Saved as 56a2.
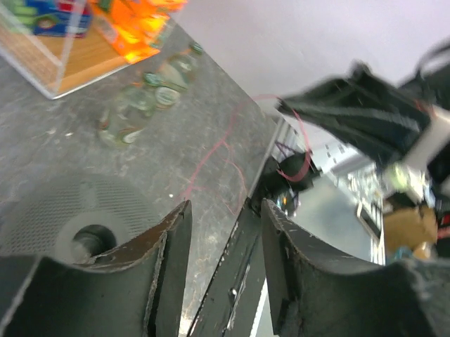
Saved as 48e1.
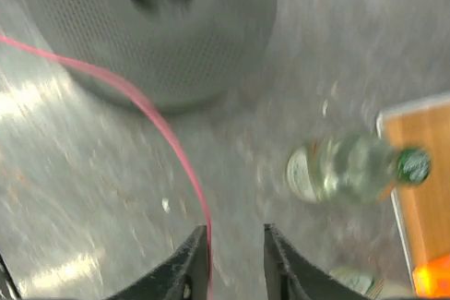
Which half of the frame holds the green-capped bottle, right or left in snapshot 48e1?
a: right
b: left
a
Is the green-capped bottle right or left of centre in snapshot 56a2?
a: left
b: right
a
